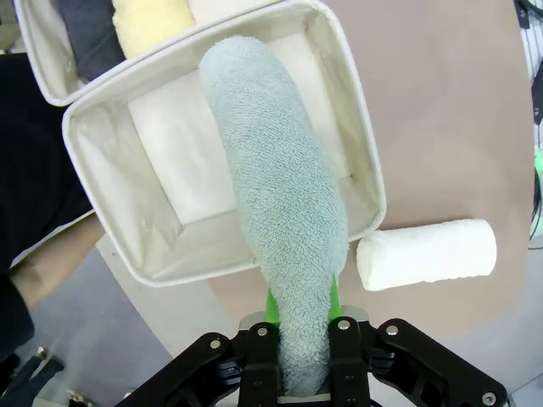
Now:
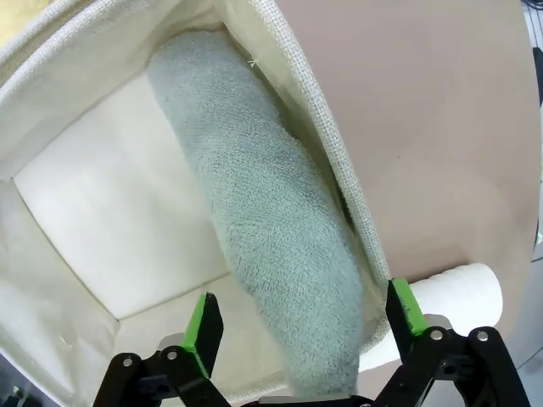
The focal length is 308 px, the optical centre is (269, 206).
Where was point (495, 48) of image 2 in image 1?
[492, 50]
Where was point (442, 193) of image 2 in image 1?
[445, 153]
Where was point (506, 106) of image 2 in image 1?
[501, 94]
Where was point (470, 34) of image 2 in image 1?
[471, 37]
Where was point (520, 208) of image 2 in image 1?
[514, 182]
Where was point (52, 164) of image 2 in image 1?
[162, 94]
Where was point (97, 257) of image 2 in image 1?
[182, 167]
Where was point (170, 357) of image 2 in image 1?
on the gripper
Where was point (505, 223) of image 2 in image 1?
[500, 192]
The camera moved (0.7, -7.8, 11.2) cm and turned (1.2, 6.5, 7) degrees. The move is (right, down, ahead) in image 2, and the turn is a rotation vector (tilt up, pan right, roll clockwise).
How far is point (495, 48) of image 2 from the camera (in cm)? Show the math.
In image 1: (492, 50)
Lens distortion: too large to triangulate
Depth by eye ≈ 22.8 cm
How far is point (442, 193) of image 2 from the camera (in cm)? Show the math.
In image 1: (445, 153)
Lens distortion: too large to triangulate
Depth by eye ≈ 29.0 cm
